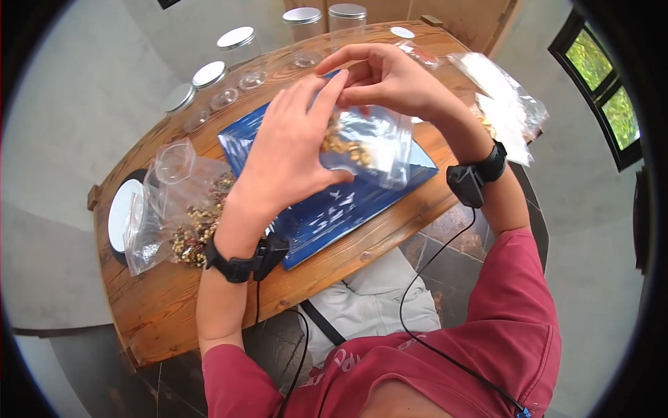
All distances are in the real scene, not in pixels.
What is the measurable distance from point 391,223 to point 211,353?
13.40 inches

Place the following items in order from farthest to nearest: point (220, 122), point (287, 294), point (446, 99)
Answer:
point (220, 122) > point (287, 294) > point (446, 99)

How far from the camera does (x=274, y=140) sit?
19.4 cm

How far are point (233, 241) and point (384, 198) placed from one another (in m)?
0.246

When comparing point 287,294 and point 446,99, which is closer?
point 446,99

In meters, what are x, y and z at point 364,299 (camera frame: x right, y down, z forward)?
(0.090, 0.171, 0.431)

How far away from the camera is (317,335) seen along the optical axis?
40.9 centimetres

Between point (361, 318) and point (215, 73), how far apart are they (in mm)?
615

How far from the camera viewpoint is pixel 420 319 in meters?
0.396

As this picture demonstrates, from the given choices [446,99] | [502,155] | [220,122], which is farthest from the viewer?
[220,122]

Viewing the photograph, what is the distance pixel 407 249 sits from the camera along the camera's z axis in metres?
1.052

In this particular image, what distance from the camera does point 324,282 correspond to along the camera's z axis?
1.108 ft

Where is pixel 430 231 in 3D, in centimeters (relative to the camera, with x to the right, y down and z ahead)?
(59.2, 6.2, 107.2)

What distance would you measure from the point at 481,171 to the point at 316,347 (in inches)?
17.52

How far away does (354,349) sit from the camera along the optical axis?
313 millimetres

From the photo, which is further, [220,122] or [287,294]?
[220,122]

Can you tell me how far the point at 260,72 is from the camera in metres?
0.442

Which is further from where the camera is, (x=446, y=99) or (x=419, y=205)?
(x=419, y=205)

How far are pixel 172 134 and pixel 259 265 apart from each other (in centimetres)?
45.4

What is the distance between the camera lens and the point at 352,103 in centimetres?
20.3

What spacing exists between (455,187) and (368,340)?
303mm

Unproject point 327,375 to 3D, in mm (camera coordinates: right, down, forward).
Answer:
(7, 203, 225)

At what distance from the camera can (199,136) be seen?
42.5cm
